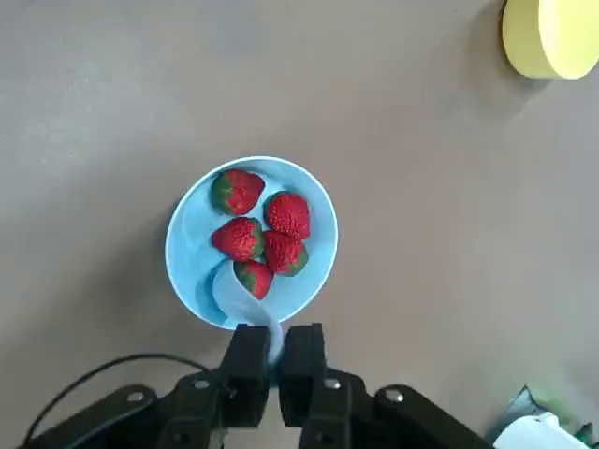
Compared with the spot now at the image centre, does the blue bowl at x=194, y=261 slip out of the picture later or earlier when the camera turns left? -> later
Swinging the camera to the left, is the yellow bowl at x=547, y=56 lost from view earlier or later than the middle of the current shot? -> earlier
